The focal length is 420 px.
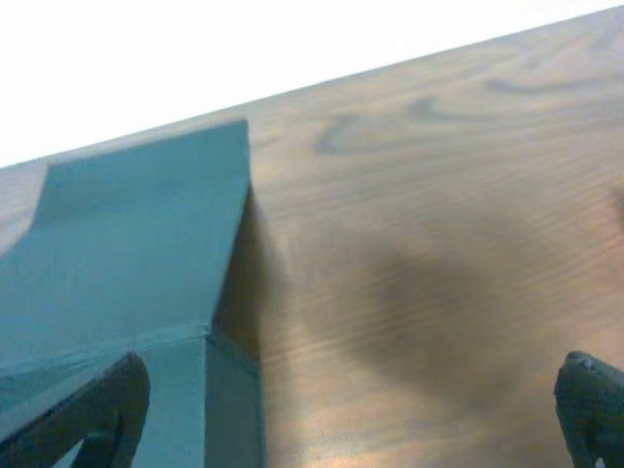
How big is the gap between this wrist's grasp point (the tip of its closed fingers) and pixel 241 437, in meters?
0.157

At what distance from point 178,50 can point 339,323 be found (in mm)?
308

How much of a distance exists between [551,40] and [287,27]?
0.261m

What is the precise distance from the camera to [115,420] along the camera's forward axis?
0.286 ft

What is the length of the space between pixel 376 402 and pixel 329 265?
0.334 ft

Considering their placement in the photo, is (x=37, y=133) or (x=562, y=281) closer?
(x=562, y=281)

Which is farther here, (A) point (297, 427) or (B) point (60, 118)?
(B) point (60, 118)

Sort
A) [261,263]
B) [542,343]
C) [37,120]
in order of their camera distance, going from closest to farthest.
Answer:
[542,343], [261,263], [37,120]

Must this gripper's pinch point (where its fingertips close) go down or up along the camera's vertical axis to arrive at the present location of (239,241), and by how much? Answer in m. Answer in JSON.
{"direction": "up", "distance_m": 0.029}

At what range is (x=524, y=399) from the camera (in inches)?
9.30

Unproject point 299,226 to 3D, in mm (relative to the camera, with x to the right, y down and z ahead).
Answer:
(-9, -6, 339)

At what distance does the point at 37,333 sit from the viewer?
0.252 meters

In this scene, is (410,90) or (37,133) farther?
(37,133)

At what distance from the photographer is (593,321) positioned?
0.250 metres

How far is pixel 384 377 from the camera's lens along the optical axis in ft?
0.858

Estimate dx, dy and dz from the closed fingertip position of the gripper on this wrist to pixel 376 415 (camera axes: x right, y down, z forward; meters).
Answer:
(0.031, 0.075, 0.156)

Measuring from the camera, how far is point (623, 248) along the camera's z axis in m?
0.270

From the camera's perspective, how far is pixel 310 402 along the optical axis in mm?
264

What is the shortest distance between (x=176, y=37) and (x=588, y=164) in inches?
15.03

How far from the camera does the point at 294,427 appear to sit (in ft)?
0.847

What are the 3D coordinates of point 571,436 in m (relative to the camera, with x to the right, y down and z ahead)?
(0.056, 0.044, 0.086)

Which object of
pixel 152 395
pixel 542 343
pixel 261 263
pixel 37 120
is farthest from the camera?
pixel 37 120

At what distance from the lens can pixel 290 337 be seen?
0.952 ft

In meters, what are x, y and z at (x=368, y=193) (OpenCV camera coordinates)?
(0.047, -0.033, 0.342)

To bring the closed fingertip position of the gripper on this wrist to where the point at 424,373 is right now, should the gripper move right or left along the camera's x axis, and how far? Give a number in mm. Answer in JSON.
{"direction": "right", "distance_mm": 62}

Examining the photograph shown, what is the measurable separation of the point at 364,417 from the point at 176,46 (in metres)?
0.370

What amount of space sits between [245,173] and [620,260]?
30.3 cm
